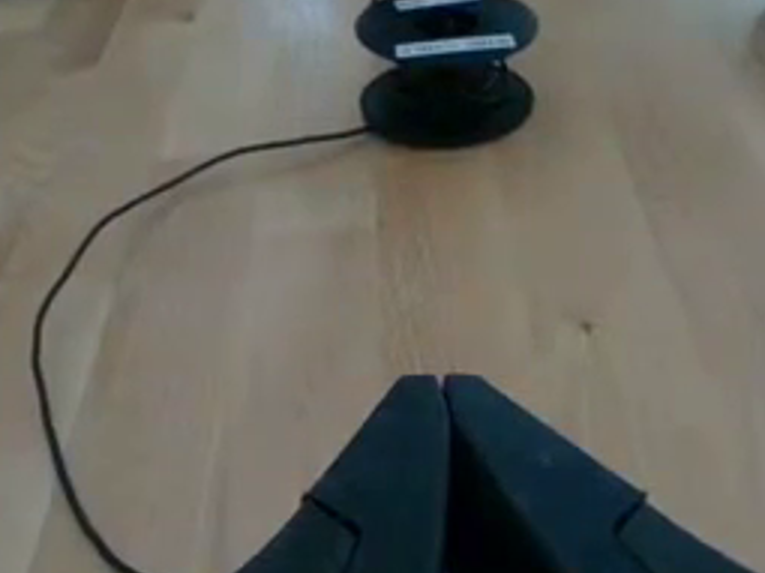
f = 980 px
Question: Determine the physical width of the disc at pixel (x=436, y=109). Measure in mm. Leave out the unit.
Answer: 28

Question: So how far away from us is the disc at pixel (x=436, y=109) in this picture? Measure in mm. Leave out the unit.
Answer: 359

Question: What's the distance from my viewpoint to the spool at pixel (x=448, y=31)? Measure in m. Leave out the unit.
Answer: 0.363

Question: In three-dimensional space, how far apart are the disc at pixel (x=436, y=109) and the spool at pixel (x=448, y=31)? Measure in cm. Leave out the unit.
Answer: 3.0

